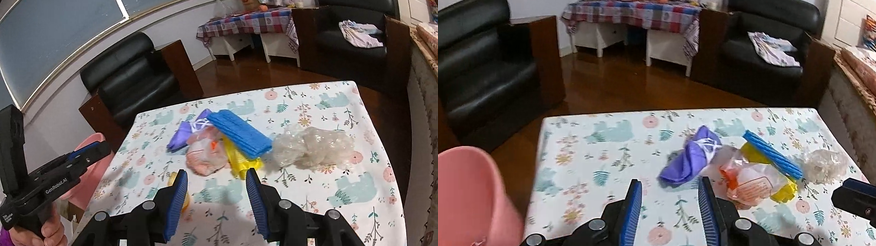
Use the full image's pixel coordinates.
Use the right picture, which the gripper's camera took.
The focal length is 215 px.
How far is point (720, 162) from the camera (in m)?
0.276
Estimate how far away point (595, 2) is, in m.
1.510
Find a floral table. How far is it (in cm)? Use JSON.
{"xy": [607, 164], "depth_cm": 25.5}
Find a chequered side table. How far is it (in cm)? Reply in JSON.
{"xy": [635, 12], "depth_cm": 142.0}
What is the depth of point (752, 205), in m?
0.215
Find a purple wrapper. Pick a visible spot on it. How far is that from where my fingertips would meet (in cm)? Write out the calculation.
Where the fingertips would meet: pixel (669, 185), depth ≈ 13.1 cm
Purple wrapper: pixel (690, 159), depth ≈ 24.2 cm
Ahead = object depth - fingertip depth = 24.2 - 13.1 = 11.1 cm
Right of the fingertips ≈ 2.3 cm
Down from the fingertips ≈ 0.0 cm
Straight-line distance = sqrt(ahead^2 + right^2 + down^2) = sqrt(11.1^2 + 2.3^2 + 0.0^2) = 11.3 cm
